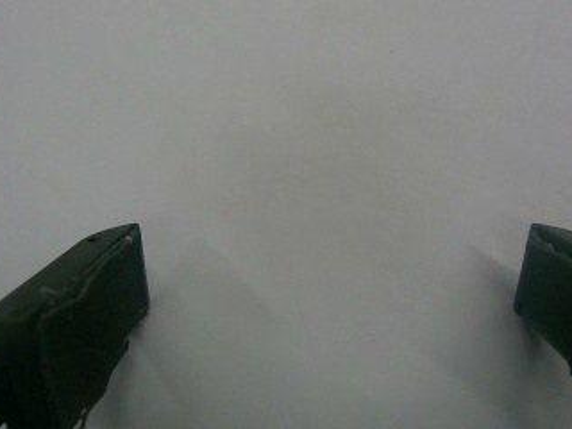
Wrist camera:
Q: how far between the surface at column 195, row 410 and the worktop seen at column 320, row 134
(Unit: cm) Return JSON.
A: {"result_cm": 8.6}
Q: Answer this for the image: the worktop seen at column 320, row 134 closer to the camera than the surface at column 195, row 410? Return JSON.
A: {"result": false}
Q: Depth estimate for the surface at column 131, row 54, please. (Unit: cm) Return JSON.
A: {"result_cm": 14.6}
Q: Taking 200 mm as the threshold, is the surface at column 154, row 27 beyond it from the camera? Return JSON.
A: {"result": false}
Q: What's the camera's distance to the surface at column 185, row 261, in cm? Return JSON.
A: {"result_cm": 10.7}
